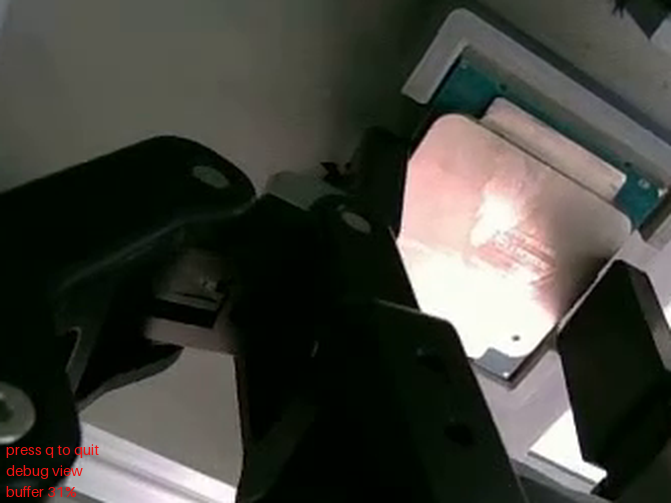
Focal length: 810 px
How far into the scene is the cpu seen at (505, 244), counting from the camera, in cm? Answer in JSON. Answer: {"estimate_cm": 14.4}
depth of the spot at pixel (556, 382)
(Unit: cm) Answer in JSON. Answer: {"estimate_cm": 17.9}
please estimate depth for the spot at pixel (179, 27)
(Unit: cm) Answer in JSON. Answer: {"estimate_cm": 15.1}
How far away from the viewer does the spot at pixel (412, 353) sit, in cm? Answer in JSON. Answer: {"estimate_cm": 8.6}
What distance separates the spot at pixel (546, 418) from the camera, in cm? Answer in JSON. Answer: {"estimate_cm": 18.6}
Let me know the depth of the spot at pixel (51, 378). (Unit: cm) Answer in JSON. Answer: {"estimate_cm": 7.3}
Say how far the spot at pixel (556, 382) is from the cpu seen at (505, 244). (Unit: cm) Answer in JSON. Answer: {"estimate_cm": 5.1}
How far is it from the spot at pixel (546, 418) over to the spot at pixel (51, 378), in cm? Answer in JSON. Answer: {"estimate_cm": 13.8}
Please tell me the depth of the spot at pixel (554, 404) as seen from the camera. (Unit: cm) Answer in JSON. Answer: {"estimate_cm": 18.3}
